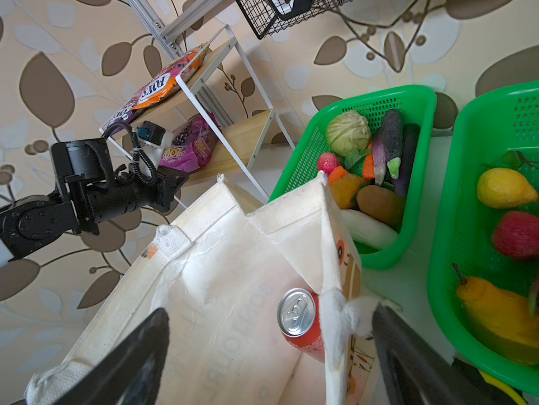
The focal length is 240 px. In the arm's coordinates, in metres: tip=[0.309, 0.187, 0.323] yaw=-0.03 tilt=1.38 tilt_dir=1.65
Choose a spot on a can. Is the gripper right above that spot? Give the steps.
Can: pixel (297, 308)
Spot straight below the gripper: (326, 367)
Offset right in the image ~ -0.070 m
Offset up in the image ~ 0.098 m
Image right, in the arm's axes = (cos(yaw), sin(yaw)) = (cos(-0.03), sin(-0.03)) = (1.000, -0.030)
Image up, in the arm's axes = (-sin(yaw), cos(yaw)) = (0.030, 1.000)
Move = offset right * image right + offset up * image up = -0.070 * (1.000, -0.030) + 0.098 * (0.030, 1.000) = (-0.067, 0.100) m
Goal = tip + move = (0.309, 0.187) + (-0.067, 0.100) = (0.242, 0.287) m
Distance to move = sqrt((-0.067)**2 + 0.100**2) = 0.120 m
Lined up (within 0.02 m)? 0.120 >= 0.02, so no
